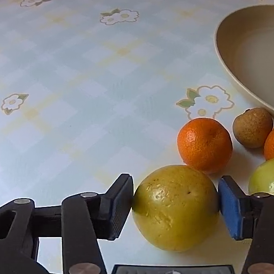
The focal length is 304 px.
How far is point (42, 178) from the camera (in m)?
0.187
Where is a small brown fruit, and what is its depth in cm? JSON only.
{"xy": [252, 127], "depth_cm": 20.0}
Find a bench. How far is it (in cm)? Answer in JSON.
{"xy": [37, 78], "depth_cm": 25.6}
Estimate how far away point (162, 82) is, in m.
0.260
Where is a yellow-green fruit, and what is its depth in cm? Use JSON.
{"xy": [175, 208], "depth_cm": 12.8}
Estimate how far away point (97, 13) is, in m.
0.341
